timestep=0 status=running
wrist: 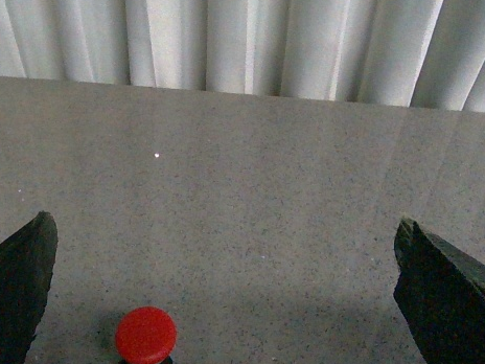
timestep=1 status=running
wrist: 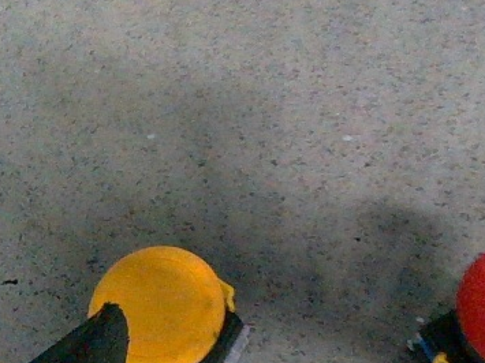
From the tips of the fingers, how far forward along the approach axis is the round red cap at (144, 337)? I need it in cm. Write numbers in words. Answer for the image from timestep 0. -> Eight centimetres.
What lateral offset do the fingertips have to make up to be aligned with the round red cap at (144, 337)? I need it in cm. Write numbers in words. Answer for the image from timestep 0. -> Three centimetres left.
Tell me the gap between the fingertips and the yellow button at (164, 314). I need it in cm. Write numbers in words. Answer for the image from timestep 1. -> Six centimetres.
